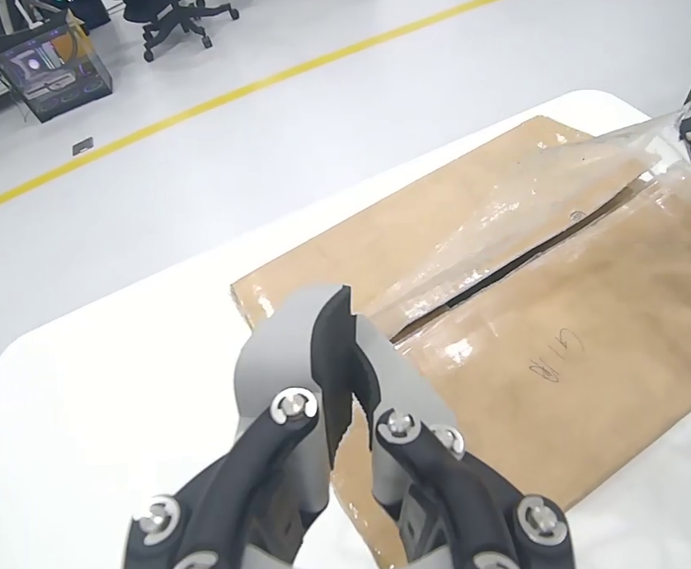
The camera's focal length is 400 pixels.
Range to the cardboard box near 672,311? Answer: 22.6 cm
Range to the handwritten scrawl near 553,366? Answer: 22.1 cm
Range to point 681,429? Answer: 32.6 cm
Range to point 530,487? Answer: 18.5 cm
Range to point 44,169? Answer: 202.9 cm
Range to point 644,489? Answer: 30.4 cm
